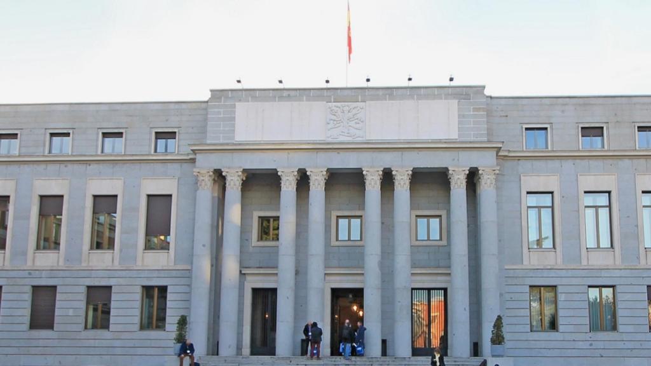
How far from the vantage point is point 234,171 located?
39.1 meters

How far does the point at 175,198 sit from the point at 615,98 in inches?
872

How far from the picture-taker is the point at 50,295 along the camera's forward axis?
4072 cm

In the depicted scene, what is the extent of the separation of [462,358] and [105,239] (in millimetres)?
18357

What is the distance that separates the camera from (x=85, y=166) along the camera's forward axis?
41438 millimetres

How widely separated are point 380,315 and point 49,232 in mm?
17259

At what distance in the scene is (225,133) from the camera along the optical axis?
39.7 meters

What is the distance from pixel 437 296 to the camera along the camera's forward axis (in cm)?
4003

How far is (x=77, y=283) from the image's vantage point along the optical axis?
132ft

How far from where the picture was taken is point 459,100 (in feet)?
129

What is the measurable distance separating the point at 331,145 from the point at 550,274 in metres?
12.0

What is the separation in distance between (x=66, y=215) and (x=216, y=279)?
8.30 meters

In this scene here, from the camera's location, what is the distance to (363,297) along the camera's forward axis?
1527 inches

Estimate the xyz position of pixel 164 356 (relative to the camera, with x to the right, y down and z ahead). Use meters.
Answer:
(-7.69, 8.26, 39.09)

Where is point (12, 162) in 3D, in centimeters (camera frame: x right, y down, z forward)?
(-1592, -105, 4169)

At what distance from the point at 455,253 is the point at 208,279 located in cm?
1159

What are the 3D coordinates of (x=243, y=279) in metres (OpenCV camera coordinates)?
(-4.05, 4.74, 40.31)

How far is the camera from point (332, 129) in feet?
129
